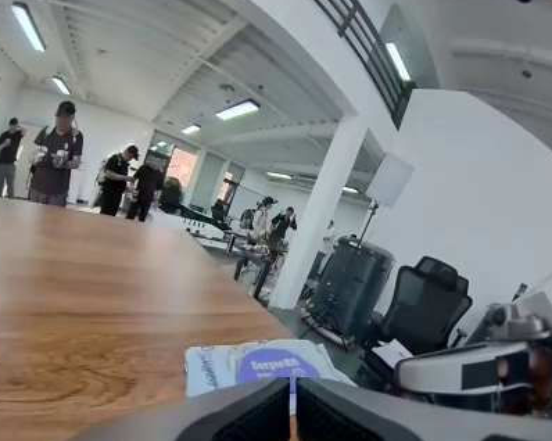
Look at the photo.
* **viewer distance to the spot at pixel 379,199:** 5.5 feet
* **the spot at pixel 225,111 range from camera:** 11.0 feet
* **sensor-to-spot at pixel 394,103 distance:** 9.6 feet
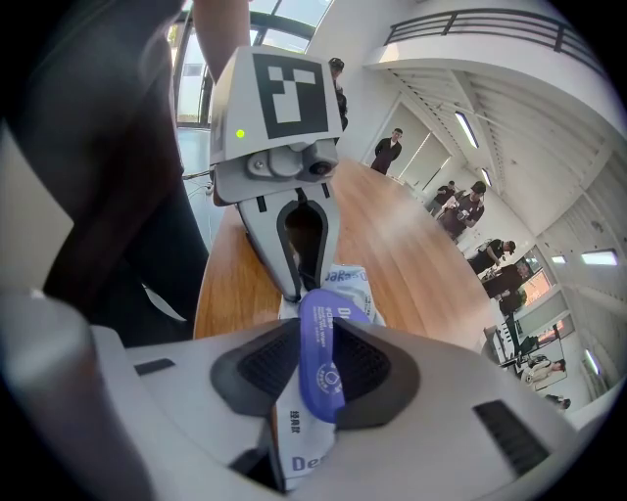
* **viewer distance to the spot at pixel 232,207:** 0.7 feet
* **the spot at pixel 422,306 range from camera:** 0.7 feet
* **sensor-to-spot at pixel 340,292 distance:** 0.5 feet
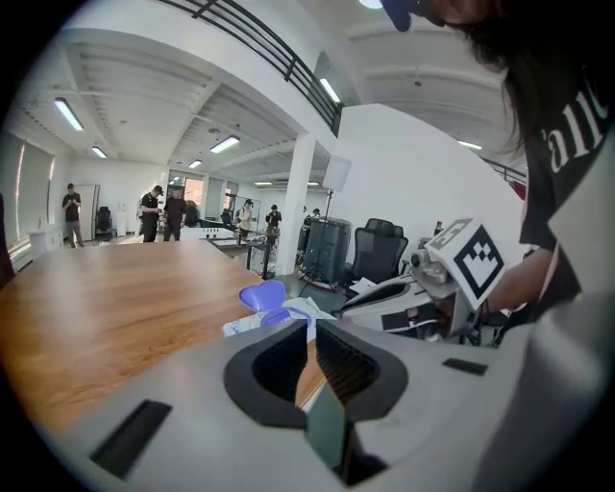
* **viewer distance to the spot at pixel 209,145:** 9.9 feet
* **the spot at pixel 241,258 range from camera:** 9.2 feet
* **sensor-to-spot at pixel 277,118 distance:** 6.6 feet
